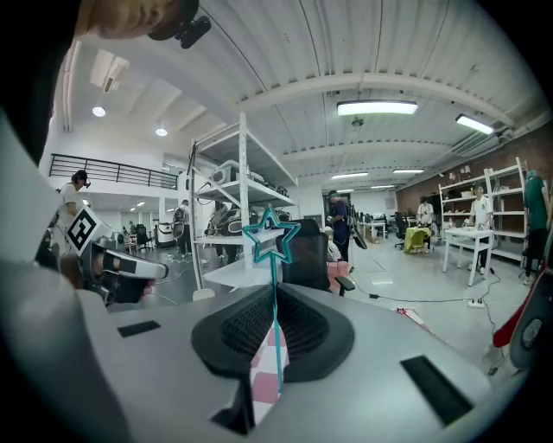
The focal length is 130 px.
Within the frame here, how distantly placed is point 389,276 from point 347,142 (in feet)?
9.87

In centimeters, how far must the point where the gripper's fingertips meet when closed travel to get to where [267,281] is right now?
105.5

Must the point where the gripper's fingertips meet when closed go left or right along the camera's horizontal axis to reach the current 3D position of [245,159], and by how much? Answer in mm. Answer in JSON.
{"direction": "left", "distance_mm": 207}

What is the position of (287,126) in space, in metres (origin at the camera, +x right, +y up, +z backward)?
(0.226, 1.807, -2.199)

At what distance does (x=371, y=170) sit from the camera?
3.78m

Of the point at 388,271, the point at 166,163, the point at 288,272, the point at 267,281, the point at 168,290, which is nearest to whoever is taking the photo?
the point at 267,281

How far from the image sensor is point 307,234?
1.25 m

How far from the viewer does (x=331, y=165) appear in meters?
4.02

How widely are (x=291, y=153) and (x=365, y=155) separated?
83.81 inches

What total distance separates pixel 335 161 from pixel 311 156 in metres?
1.09

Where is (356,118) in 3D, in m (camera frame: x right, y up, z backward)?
(1.199, 1.515, -1.452)

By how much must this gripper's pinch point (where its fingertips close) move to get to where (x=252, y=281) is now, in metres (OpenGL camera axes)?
(-0.153, -0.376, -0.748)

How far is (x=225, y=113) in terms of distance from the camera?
149.4cm

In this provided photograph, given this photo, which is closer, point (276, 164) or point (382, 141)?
point (276, 164)

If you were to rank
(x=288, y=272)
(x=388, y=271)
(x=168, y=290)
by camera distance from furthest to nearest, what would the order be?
1. (x=388, y=271)
2. (x=168, y=290)
3. (x=288, y=272)

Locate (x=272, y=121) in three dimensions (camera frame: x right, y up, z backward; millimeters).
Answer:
(-54, 1798, -2042)

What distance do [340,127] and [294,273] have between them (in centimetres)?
278.1

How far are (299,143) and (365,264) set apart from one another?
316.2 cm

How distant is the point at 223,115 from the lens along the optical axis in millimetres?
1519

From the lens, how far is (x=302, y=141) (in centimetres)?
273.4

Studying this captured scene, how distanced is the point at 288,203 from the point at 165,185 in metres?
6.16

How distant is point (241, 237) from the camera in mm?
1046

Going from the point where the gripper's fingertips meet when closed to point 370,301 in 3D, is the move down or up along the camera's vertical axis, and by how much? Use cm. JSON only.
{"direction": "down", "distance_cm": 100.5}

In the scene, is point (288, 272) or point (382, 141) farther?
point (382, 141)

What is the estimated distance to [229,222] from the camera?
114.0cm

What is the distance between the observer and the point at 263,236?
1.09 meters

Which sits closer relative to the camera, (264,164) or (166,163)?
(264,164)
